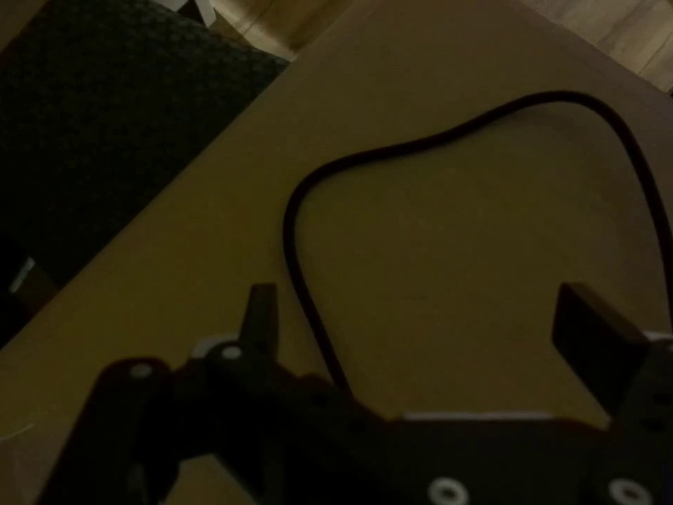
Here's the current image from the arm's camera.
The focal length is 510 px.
which nearer pixel (610, 318) or pixel (64, 111): pixel (610, 318)
lens-to-pixel (491, 127) distance: 35.3 cm
pixel (566, 463) or pixel (245, 57) in front: pixel (566, 463)
depth margin pixel (398, 85) over pixel (301, 396): 27.1 cm
range pixel (491, 127) to pixel (245, 57): 46.3 cm
